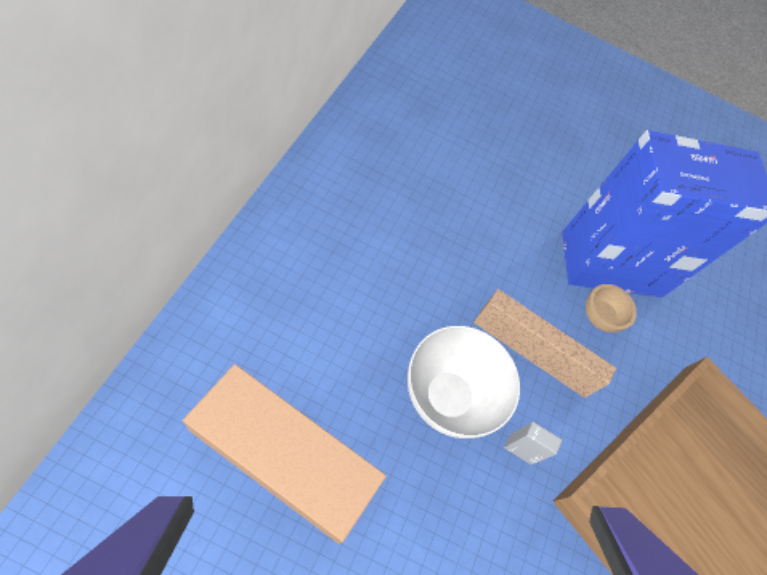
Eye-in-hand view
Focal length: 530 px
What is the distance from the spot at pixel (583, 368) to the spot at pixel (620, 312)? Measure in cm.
12.5
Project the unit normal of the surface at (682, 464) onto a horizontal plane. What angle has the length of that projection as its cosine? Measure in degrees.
90
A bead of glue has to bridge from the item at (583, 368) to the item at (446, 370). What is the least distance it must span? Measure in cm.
3.2
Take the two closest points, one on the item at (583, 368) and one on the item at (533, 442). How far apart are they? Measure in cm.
8.2
